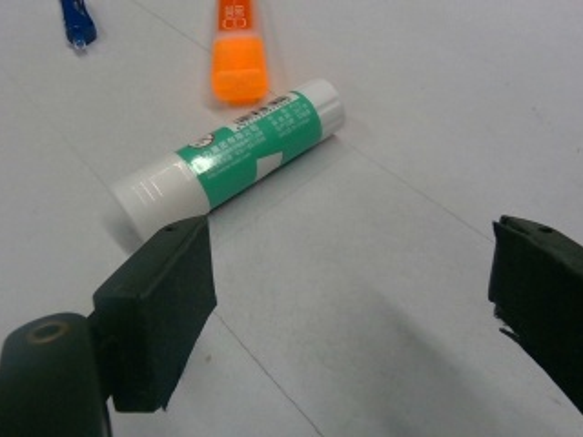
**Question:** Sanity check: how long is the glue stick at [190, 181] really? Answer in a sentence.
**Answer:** The physical length of the glue stick at [190, 181] comes to roughly 9.3 cm.

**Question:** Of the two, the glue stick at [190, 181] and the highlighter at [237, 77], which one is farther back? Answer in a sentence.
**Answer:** Of the glue stick at [190, 181] and the highlighter at [237, 77], the one sitting further away is the highlighter.

